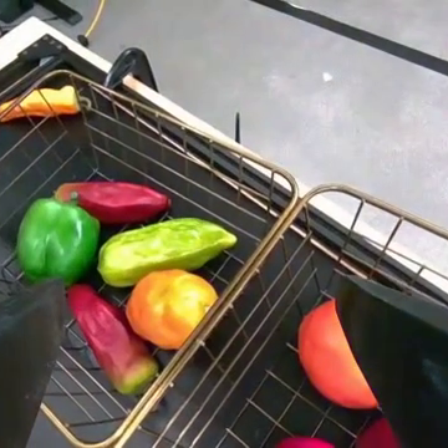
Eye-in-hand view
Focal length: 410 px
The Euclidean distance from the gripper fingertips to the light green vegetable is 255 mm.
Compared with the fingertips, the red pepper at pixel <120, 199> sits off to the side by 65 mm to the left.
The left/right displacement of the green pepper at pixel <57, 239> relative to the tool tip is 115 mm to the left.
The camera sees the red pepper at pixel <120, 199> at a depth of 424 mm.
The forward distance from the fingertips along the gripper's axis to the green pepper at pixel <57, 239> is 247 mm.
